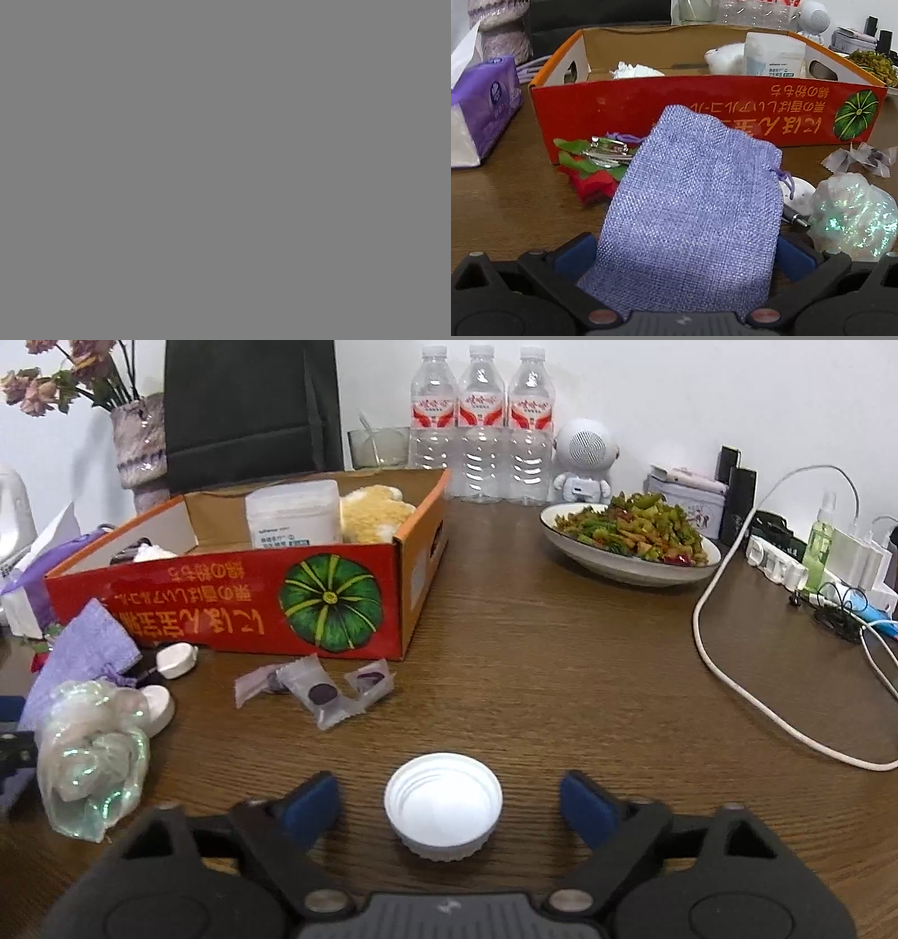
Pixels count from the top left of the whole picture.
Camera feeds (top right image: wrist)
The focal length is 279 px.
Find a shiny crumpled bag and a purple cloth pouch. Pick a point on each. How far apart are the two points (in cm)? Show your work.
Shiny crumpled bag: at (853, 215), depth ≈ 12.2 cm
Purple cloth pouch: at (697, 211), depth ≈ 14.1 cm
Gap in the image plane ≈ 8.0 cm
Depth gap = 14.1 - 12.2 = 1.9 cm
Straight-line distance = √(gap in the image plane² + depth gap²) = √(8.0² + 1.9²) = 8.2 cm
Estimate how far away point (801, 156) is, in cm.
24.0
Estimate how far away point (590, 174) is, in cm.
16.2
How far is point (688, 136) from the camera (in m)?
0.176
